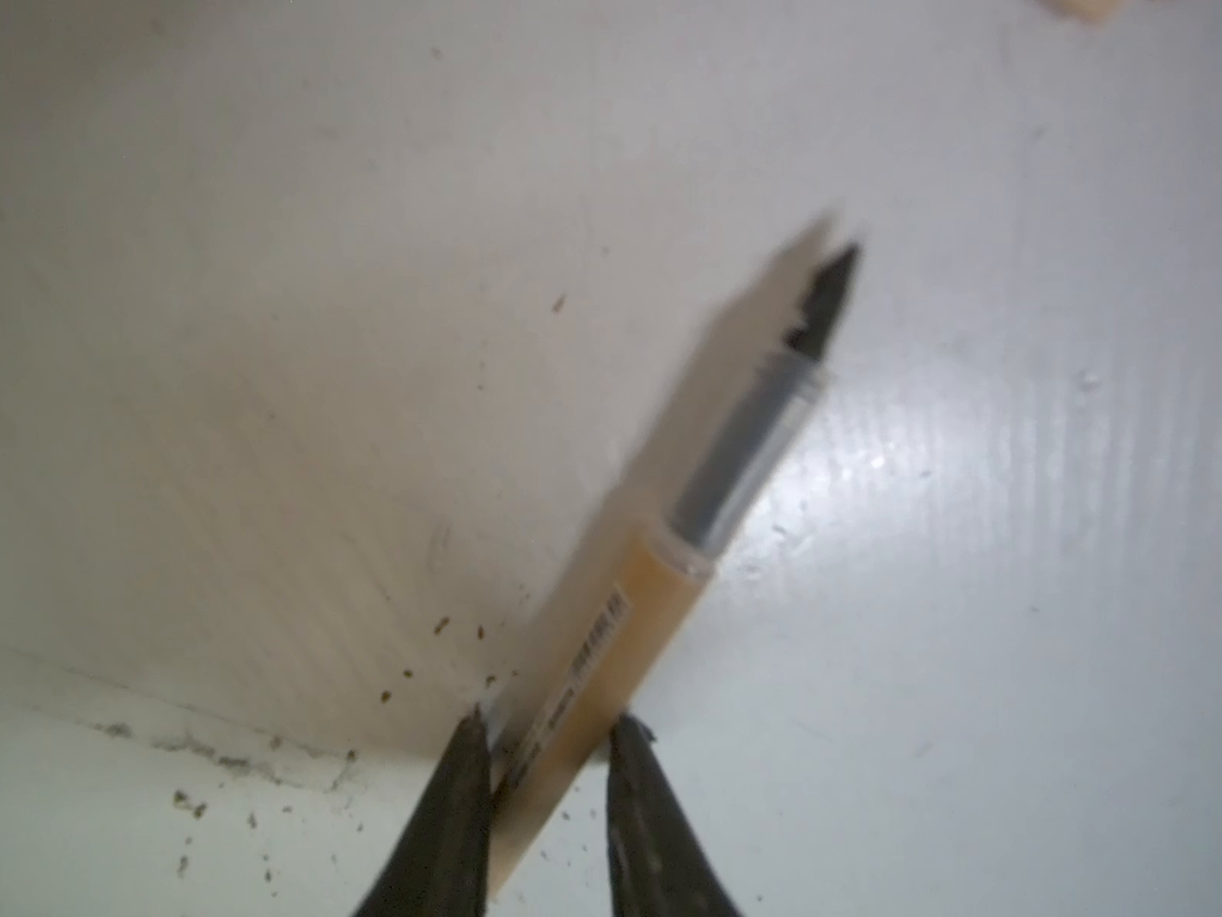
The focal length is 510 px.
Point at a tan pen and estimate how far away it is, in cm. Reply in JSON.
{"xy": [666, 571], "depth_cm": 7.2}
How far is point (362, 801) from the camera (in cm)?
10.2
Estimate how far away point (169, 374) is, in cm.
7.1
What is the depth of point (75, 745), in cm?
9.6
